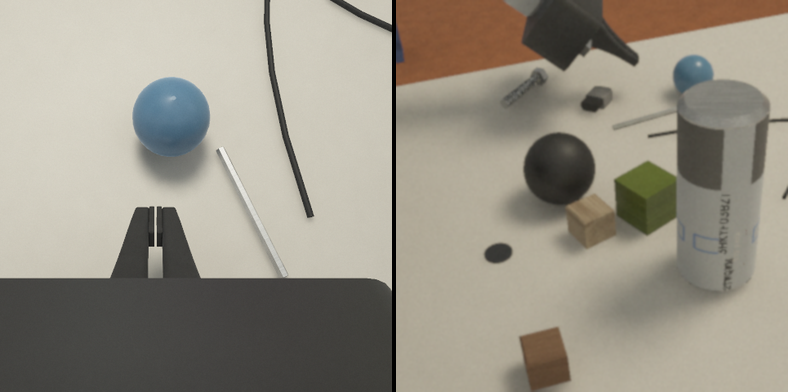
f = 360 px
measured distance the ball at x=171, y=117 to the surface at x=363, y=72 (centimeters): 13
range to the ball at x=171, y=117 (centimeters): 17
nearest to cam (the surface at x=326, y=228|the surface at x=153, y=146): surface at x=153, y=146
lens-to-surface at x=171, y=28 distance (centimeters): 22
d(the surface at x=59, y=235, the surface at x=171, y=28) (centimeters): 14
the surface at x=295, y=102 camera distance (centimeters): 22
